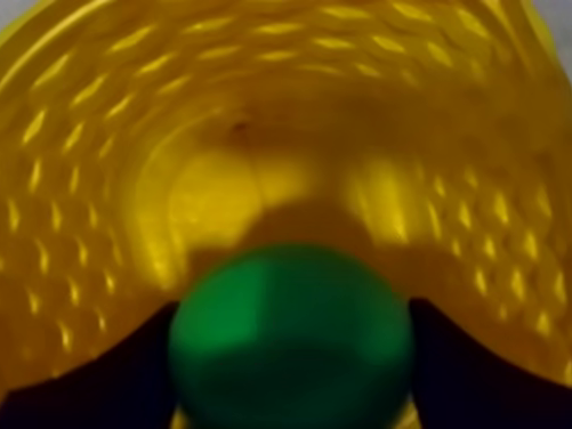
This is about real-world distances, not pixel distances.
The straight-line distance between the point at (470, 274) and the point at (498, 24) is 0.101 metres.
Along the camera's viewing axis, the point at (498, 24) is 0.109 metres out.
The distance between the lens and the point at (368, 139) is 0.193 metres.
